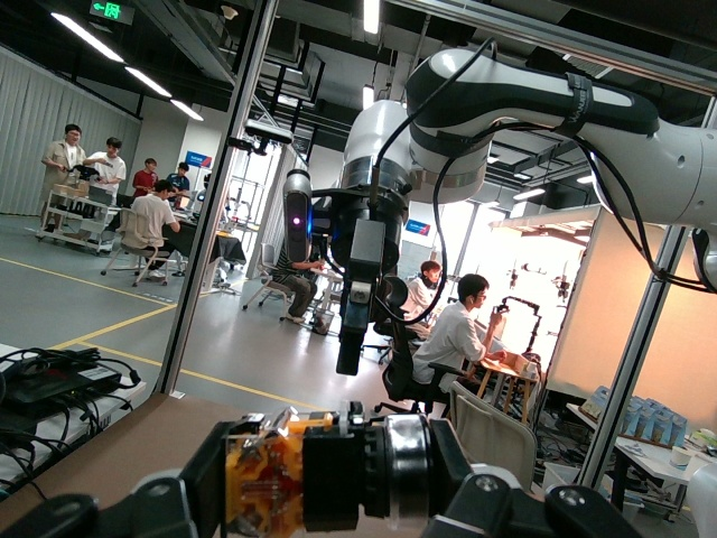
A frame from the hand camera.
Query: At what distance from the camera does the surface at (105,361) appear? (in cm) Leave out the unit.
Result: 114.3
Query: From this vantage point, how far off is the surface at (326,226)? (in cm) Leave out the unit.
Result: 43.1
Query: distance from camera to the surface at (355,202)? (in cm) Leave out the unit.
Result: 42.1
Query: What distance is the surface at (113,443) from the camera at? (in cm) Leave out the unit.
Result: 89.3
